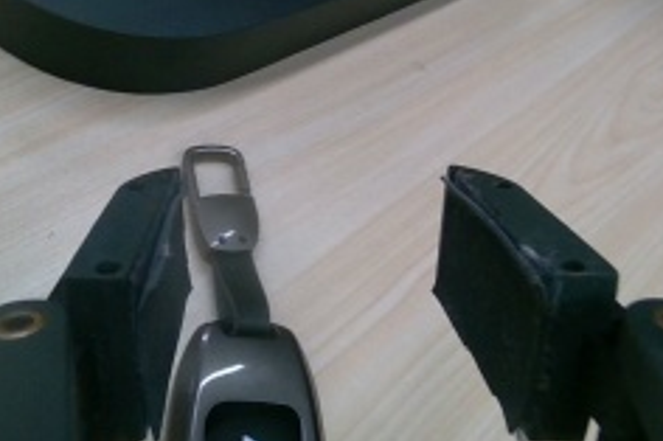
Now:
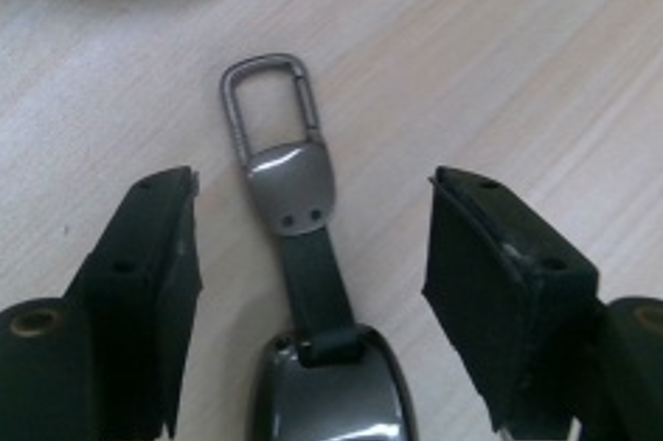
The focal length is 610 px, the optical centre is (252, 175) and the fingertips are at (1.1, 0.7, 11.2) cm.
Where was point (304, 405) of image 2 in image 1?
[223, 367]
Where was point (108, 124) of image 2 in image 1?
[99, 172]
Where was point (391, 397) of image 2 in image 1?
[298, 375]
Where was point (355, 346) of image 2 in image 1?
[269, 332]
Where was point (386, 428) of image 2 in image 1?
[291, 393]
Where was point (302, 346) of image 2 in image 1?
[226, 324]
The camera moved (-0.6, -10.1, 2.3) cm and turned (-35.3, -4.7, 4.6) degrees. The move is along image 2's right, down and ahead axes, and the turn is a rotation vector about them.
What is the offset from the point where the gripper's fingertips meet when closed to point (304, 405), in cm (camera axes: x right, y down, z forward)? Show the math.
Same point in image 1: (223, 367)
Lens distortion: small
Without the rotation = (223, 367) rotated by (35.3, 4.7, -4.6) degrees = (275, -21)
Parallax in y = -21 - 405 = -426 px
Pixels from centre = -21 - 175 = -196 px
Depth = (focal length * move down - pixels from centre * move ahead) / parallax = (610 * (-10.1) - (-196) * 2.3) / (-426) = (-6161 - (-450.8)) / (-426) = -5710.2 / (-426) = 13.4 cm
Right of the camera = (x - centre x) * depth / focal length = (304 - 252) * 13.4 / 610 = 1.1 cm
Down from the camera = (y - centre y) * depth / focal length = (405 - 175) * 13.4 / 610 = 5.1 cm
Offset = (right, down, depth) - fingertips = (1.1, 5.1, 13.4) - (1.1, 0.7, 11.2) = (0.0, 4.4, 2.2) cm
If I closed now, would that point be between the fingertips? no
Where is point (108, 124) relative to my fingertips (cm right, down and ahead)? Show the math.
Same point in image 1: (99, 172)
Lens distortion: small
Without the rotation = (99, 172) rotated by (35.3, 4.7, -4.6) degrees = (108, -242)
Parallax in y = -242 - 124 = -366 px
Pixels from centre = -242 - 175 = -417 px
Depth = (focal length * move down - pixels from centre * move ahead) / parallax = (610 * (-10.1) - (-417) * 2.3) / (-366) = (-6161 - (-959.1)) / (-366) = -5201.9 / (-366) = 14.2 cm
Right of the camera = (x - centre x) * depth / focal length = (108 - 252) * 14.2 / 610 = -3.4 cm
Down from the camera = (y - centre y) * depth / focal length = (124 - 175) * 14.2 / 610 = -1.2 cm
Offset = (right, down, depth) - fingertips = (-3.4, -1.2, 14.2) - (1.1, 0.7, 11.2) = (-4.5, -1.9, 3.0) cm
If I closed now, would that point be between the fingertips? no
